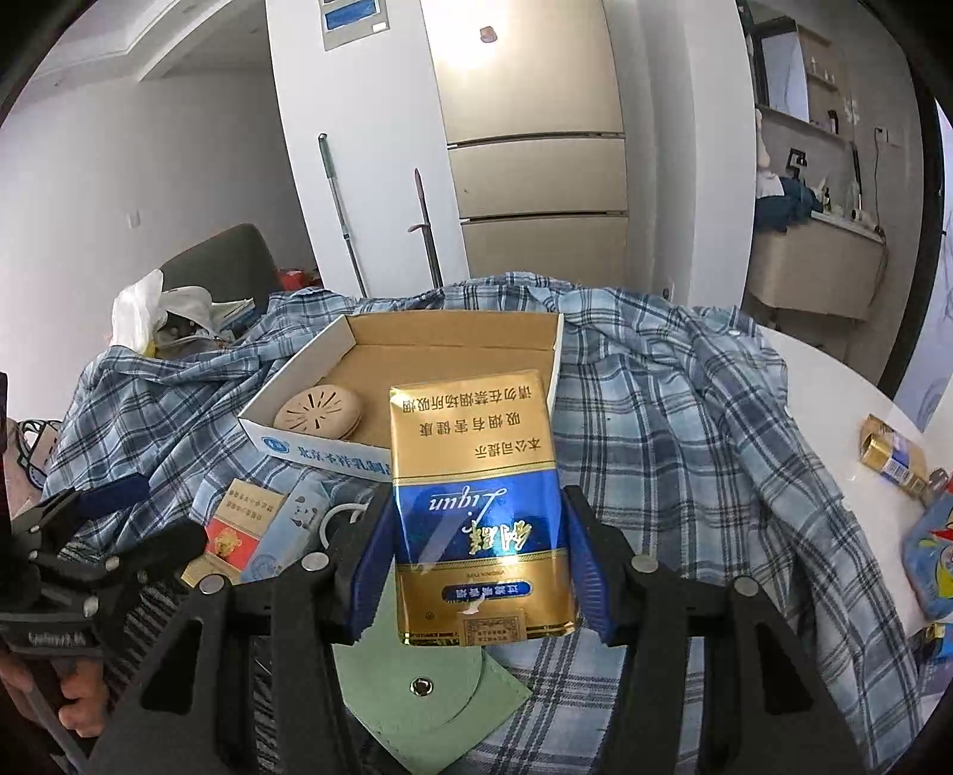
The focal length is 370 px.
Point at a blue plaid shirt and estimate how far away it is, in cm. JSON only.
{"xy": [673, 428], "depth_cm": 24.6}
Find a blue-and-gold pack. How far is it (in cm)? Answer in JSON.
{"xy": [481, 545], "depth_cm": 10.3}
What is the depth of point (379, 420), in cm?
30.0
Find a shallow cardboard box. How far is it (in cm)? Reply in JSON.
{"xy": [365, 353], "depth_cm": 39.2}
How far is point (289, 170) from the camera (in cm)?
267.7
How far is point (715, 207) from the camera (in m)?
0.903
